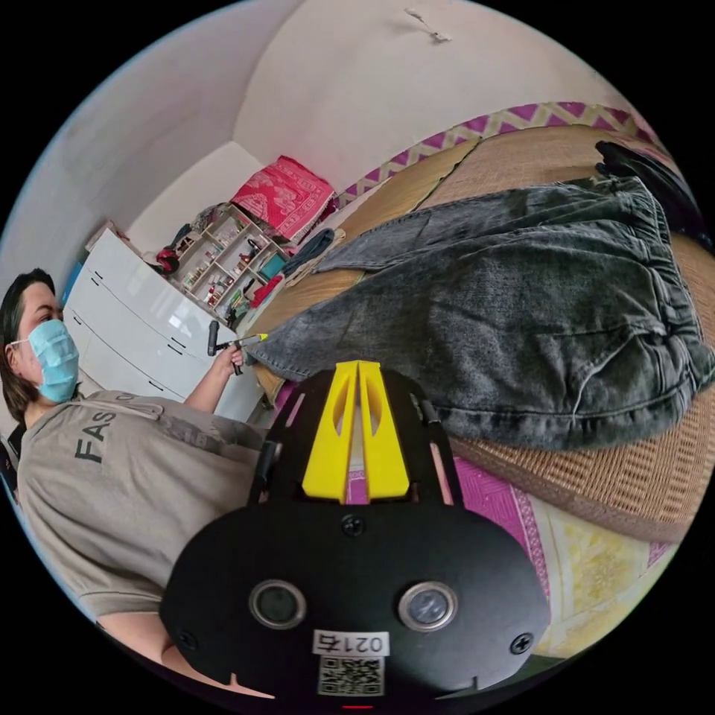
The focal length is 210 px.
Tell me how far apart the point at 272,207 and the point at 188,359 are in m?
1.85

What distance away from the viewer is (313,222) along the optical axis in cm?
206.6

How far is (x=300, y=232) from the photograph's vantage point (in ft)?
6.62

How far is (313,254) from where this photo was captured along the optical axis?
36.15 inches

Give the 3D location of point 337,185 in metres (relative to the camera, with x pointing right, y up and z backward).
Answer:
(-0.278, 2.046, -1.904)

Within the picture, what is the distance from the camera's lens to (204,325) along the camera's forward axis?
171.9 centimetres

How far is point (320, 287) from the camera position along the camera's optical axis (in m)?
0.63

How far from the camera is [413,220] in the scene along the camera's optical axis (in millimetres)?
459

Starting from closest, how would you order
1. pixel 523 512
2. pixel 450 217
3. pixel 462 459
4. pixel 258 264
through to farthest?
pixel 523 512, pixel 462 459, pixel 450 217, pixel 258 264

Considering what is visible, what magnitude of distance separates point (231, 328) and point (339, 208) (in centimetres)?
191.6

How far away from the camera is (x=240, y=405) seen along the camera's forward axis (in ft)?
6.47

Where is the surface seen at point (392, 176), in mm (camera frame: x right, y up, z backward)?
(290, 1710, -1455)

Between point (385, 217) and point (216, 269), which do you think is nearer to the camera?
point (385, 217)

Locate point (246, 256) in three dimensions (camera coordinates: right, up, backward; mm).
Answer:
(-1361, 1277, -2105)

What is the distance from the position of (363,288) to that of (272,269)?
7.898 feet

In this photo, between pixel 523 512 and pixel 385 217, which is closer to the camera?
pixel 523 512

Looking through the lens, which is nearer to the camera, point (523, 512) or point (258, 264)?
point (523, 512)

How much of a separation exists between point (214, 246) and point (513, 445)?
2980 mm

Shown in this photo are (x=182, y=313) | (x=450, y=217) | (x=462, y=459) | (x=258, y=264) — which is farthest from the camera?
(x=258, y=264)

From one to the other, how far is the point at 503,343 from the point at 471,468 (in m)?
0.12

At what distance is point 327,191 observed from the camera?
1954 mm

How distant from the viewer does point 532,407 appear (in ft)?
0.44

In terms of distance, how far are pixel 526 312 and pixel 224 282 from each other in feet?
9.09
